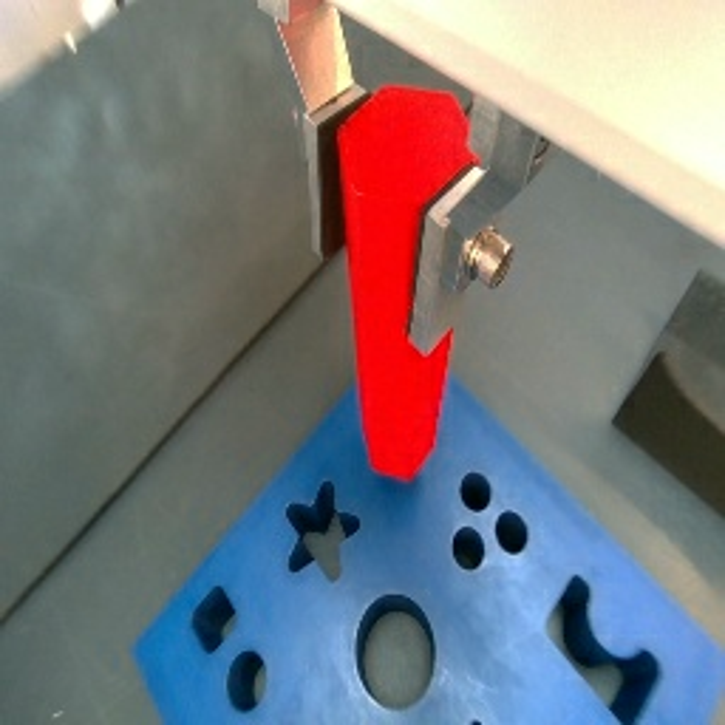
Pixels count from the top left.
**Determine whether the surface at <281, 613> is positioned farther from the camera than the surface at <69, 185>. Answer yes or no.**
No

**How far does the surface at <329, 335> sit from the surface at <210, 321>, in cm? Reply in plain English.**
It comes to 9.9 centimetres.

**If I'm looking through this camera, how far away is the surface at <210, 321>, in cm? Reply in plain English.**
I'd say 36.7 centimetres.

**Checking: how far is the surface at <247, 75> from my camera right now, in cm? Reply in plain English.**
It's about 36.4 centimetres away.

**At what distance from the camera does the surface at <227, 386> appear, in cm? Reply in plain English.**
37.6 centimetres.

